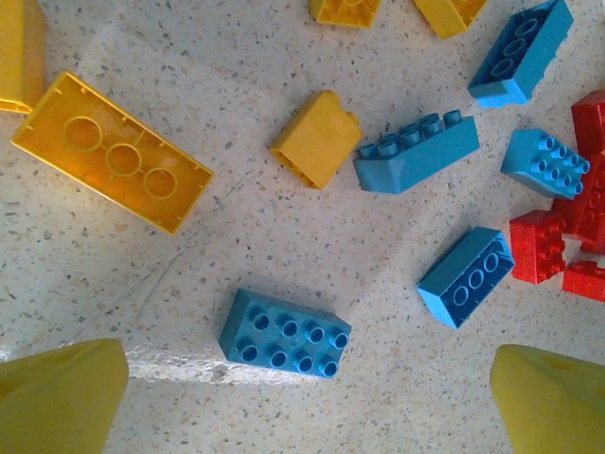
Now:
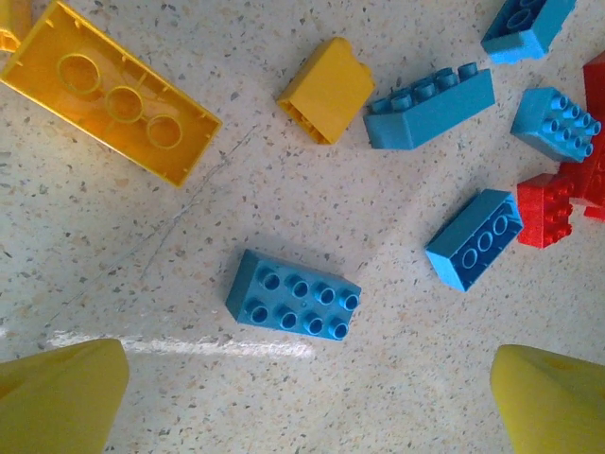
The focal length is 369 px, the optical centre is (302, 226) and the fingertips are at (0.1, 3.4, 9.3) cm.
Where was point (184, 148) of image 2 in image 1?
[179, 197]
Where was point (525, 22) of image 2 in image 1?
[507, 71]
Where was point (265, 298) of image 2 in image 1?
[255, 337]
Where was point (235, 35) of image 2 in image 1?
[230, 90]
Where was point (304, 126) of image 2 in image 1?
[295, 172]
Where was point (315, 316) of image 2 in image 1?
[305, 354]
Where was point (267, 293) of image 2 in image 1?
[257, 333]
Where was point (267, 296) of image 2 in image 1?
[257, 335]
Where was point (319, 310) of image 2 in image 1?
[308, 349]
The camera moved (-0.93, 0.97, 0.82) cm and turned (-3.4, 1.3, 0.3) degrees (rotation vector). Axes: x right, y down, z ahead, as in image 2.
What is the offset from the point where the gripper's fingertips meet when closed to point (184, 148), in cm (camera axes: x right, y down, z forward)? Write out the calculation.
Same point in image 1: (179, 197)
Lens distortion: small
Without the rotation = (179, 197) rotated by (3.4, -1.3, -0.3) degrees = (169, 175)
Parallax in y = 175 - 148 = 27 px
Pixels from centre = 175 - 226 = -51 px
Depth = (focal length × move down - pixels from centre × move ahead) / parallax = (369 × 0.97 - (-51) × 0.82) / 27 = (357.93 - (-41.82)) / 27 = 399.75 / 27 = 14.8 cm
Right of the camera = (x - centre x) × depth / focal length = (184 - 302) × 14.8 / 369 = -4.7 cm
Down from the camera = (y - centre y) × depth / focal length = (148 - 226) × 14.8 / 369 = -3.1 cm
Offset = (right, down, depth) - fingertips = (-4.7, -3.1, 14.8) - (0.1, 3.4, 9.3) = (-4.8, -6.5, 5.5) cm
Between the fingers? no
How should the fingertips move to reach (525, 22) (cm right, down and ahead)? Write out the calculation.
Same point in image 1: (507, 71)
Lens distortion: small
Without the rotation = (507, 71) rotated by (3.4, -1.3, -0.3) degrees = (501, 46)
Parallax in x = 501 - 525 = -24 px
Pixels from centre = 501 - 302 = 199 px
Depth = (focal length × move right - pixels from centre × move ahead) / parallax = (369 × (-0.93) - 199 × 0.82) / (-24) = (-343.17 - 163.18) / (-24) = -506.35 / (-24) = 21.1 cm
Right of the camera ≈ 12.9 cm
Down from the camera ≈ -11.8 cm
Offset = (right, down, depth) - fingertips = (12.9, -11.8, 21.1) - (0.1, 3.4, 9.3) = (12.8, -15.2, 11.8) cm
Between the fingers? no
